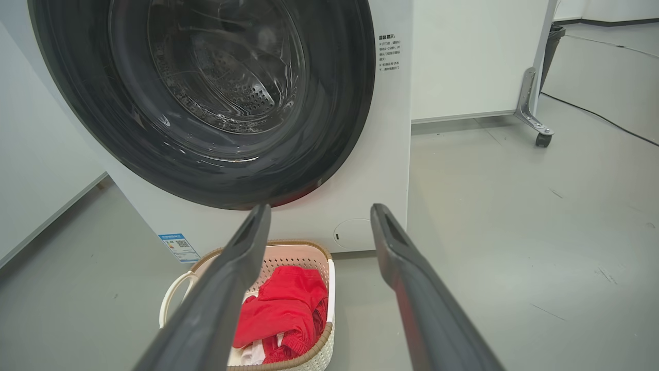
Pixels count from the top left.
What depth would a depth sensor at the camera report for the surface at x=108, y=354? I need it in m. Digits only. Answer: 0.549
Which one is closer up, the surface at x=79, y=272 or the surface at x=103, y=101? Answer: surface at x=103, y=101
Along the viewing direction, how far away is the surface at x=56, y=297? I need it in m. Digits only. Answer: 0.721
Can you estimate how far the surface at x=497, y=119 is from the surface at x=108, y=354? I need it in m. Digits only. Answer: 1.586
From the camera, how far is the surface at x=88, y=347? I need it in m. Digits only. Answer: 0.572
What's the distance from my viewpoint to the surface at x=497, y=119? I need it in m. Digits only. Answer: 1.150
Guess how far the surface at x=162, y=112 is from the lens. I need it in m. Digits only. Answer: 0.448
